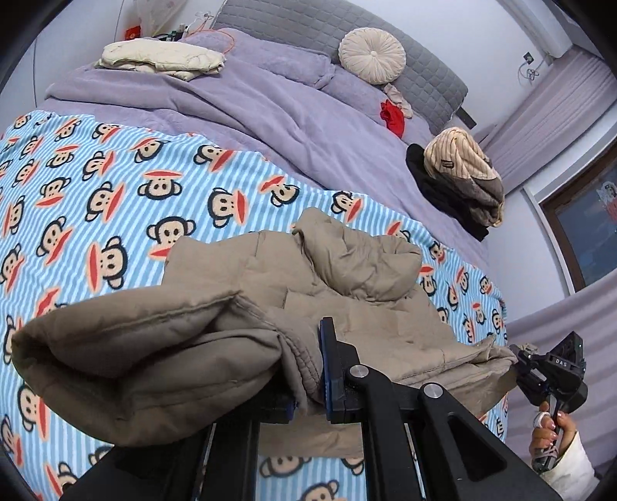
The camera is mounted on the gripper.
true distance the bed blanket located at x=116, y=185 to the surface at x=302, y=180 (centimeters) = 38.4
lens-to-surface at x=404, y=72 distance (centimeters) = 101.2
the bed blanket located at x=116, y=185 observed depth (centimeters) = 28.9
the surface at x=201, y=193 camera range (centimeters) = 36.1
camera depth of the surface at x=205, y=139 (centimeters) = 40.1
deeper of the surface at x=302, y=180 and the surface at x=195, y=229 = surface at x=302, y=180
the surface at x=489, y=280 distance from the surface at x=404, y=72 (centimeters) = 126.9
